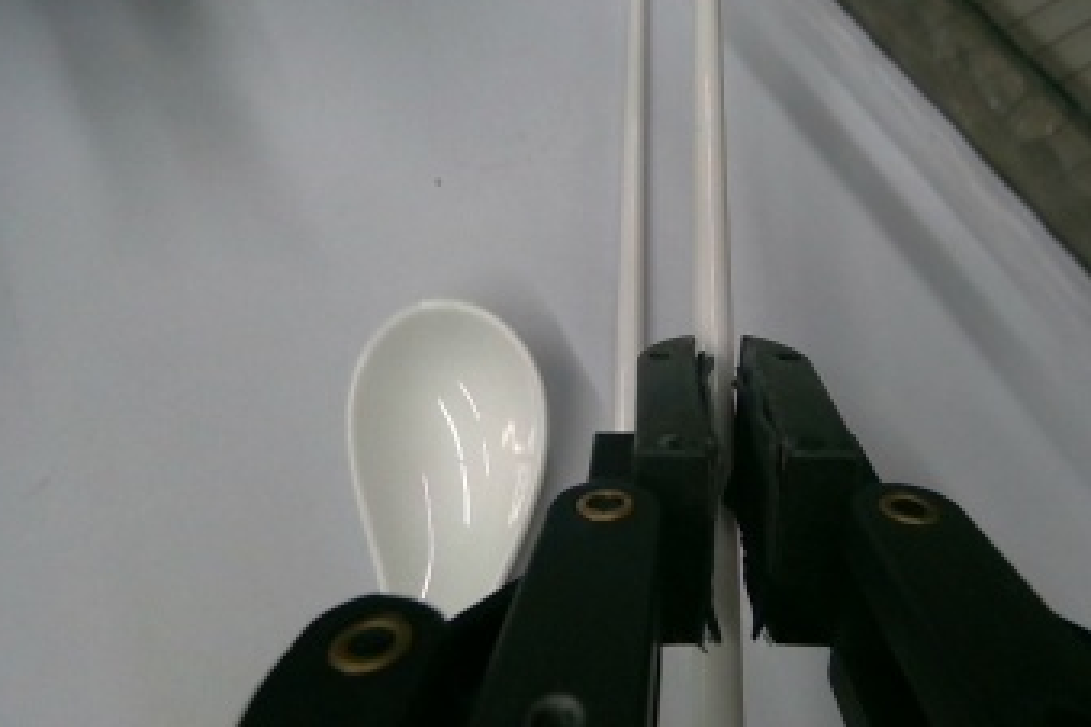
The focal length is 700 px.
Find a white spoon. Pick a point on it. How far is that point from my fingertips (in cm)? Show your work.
Where the fingertips would meet: at (701, 381), depth ≈ 11.2 cm
White spoon: at (445, 397), depth ≈ 15.8 cm
Forward = object depth − fingertip depth = 15.8 − 11.2 = 4.6 cm
Right of the fingertips ≈ -5.4 cm
Down from the fingertips ≈ 0.6 cm
Total distance = √(forward² + right² + down²) = √(4.6² + (-5.4)² + 0.6²) = 7.1 cm
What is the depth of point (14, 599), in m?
0.156
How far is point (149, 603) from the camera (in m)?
0.153
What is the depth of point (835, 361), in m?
0.155
